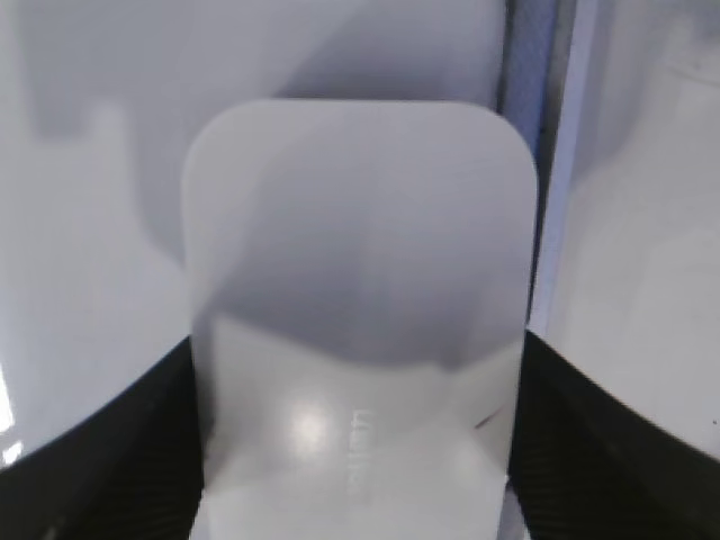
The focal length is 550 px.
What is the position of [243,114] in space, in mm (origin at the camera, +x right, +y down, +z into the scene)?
(-21, -23, 96)

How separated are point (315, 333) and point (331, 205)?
0.024 metres

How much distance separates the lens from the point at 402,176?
0.098 metres

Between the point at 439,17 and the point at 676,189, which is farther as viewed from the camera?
the point at 676,189

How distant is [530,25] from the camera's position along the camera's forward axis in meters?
0.117

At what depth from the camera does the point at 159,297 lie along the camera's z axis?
0.443 feet

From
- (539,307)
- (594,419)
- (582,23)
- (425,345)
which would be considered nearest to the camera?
(594,419)

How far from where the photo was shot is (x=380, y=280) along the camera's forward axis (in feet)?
0.332

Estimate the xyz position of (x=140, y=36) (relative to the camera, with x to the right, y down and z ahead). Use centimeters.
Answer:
(-4.6, -4.4, 11.4)

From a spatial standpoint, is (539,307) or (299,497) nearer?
(299,497)

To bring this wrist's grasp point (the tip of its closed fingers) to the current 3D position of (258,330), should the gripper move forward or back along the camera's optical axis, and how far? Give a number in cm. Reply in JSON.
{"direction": "back", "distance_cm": 1.9}

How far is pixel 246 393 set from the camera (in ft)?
0.346

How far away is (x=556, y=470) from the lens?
3.56 inches

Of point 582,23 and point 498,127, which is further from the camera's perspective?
point 582,23

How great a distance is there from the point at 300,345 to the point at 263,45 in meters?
0.063

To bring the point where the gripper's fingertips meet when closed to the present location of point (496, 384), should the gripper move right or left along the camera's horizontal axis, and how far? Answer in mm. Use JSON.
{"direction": "right", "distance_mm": 27}

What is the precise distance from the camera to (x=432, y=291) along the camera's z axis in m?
0.102

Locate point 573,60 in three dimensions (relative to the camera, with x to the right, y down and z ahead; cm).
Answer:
(4.7, -4.2, 12.3)

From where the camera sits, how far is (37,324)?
135 mm

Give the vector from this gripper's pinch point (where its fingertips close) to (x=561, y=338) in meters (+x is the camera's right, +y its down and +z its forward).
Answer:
(0.058, 0.000, 0.037)

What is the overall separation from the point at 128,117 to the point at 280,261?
5.1cm

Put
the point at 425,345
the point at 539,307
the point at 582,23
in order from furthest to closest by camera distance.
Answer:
the point at 539,307
the point at 582,23
the point at 425,345

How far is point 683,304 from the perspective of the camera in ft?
0.514

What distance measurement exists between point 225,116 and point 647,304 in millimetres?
126

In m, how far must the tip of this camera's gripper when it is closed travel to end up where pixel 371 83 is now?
0.062

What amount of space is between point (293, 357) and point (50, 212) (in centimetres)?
6.8

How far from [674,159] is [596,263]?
0.032m
